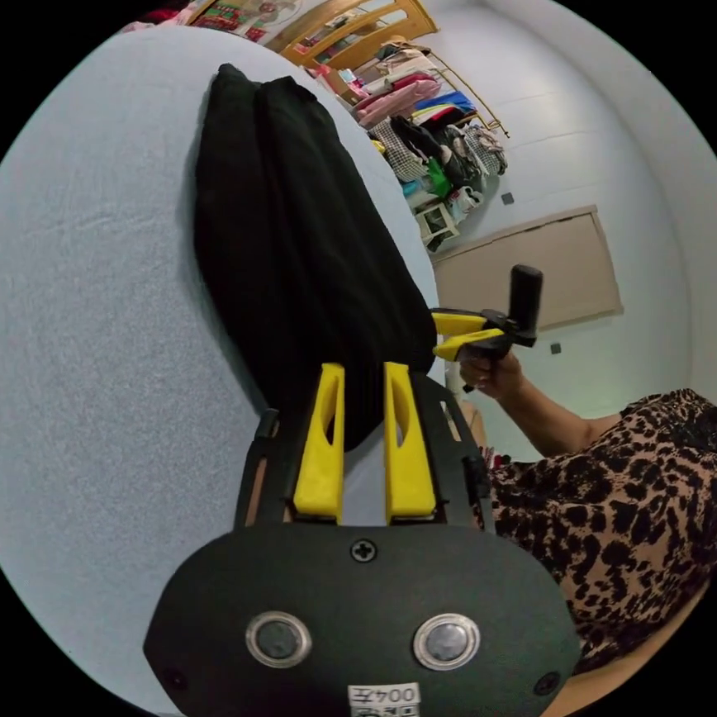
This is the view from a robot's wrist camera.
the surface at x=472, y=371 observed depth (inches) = 12.3
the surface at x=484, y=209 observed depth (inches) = 59.5
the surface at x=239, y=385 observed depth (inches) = 5.5
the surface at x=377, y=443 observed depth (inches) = 9.4
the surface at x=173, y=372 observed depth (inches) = 4.3
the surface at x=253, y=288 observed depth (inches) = 5.2
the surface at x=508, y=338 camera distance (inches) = 10.1
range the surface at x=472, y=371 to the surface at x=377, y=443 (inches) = 7.1
